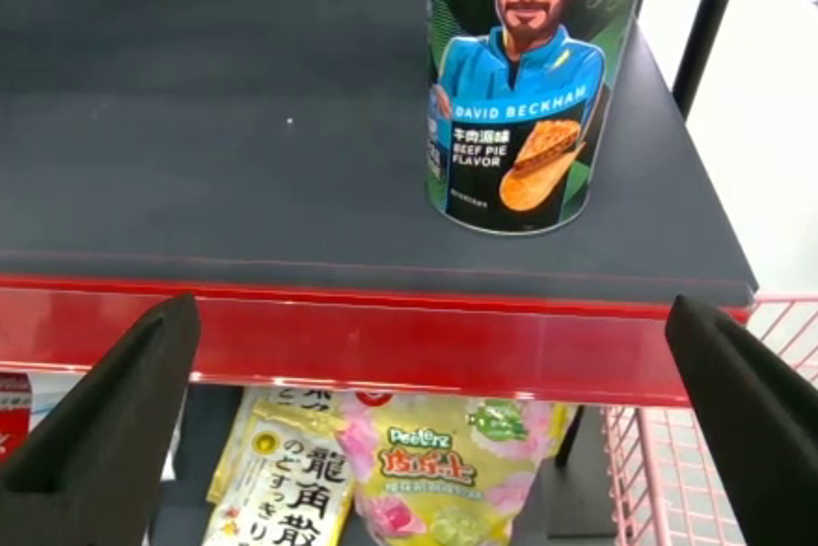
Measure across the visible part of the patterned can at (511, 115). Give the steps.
Physical span: about 6.0 cm
Endpoints: (429, 115), (604, 117)
Apparent span = sqrt((604 - 429)^2 + (117 - 115)^2) = 175 px
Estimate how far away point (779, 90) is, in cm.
208.8
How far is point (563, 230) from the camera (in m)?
0.235
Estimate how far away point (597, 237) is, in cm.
23.2
